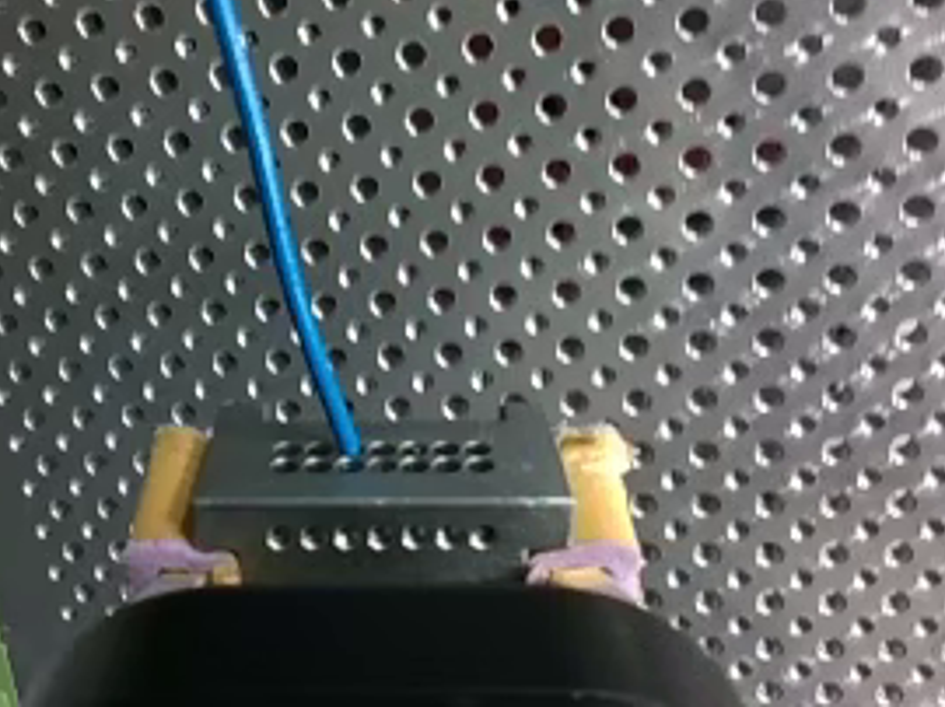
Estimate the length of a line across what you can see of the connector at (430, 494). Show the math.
Physical size ~ 4.0 cm
Edge pixels: (193, 500), (564, 491)
Size in pixels = sqrt((564 - 193)**2 + (500 - 491)**2) = 371 px
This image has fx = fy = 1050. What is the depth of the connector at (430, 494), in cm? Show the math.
Depth = focal length * physical size / size in pixels = 1050 * 4.0 / 371 = 11.3 cm
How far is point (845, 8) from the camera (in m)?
0.288
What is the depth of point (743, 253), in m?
0.320
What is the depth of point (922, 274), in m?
0.313
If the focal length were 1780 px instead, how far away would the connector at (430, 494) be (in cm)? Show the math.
Depth = focal length * physical size / size in pixels = 1780 * 4.0 / 371 = 19.2 cm
